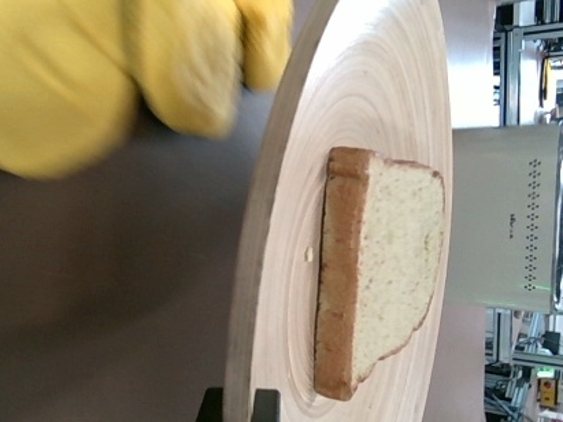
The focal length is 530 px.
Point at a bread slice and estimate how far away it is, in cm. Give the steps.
Location: (384, 203)
Endpoints: (373, 367), (388, 159)
Span in pixels = sqrt((388 - 373)**2 + (367 - 159)**2) = 209 px
Physical span ~ 9.8 cm
Distance = focal length * physical span / span in pixels = 530 * 9.8 / 209 = 24.9 cm
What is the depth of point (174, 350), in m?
0.29
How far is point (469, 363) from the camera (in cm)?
115.5
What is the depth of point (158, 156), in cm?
27.5
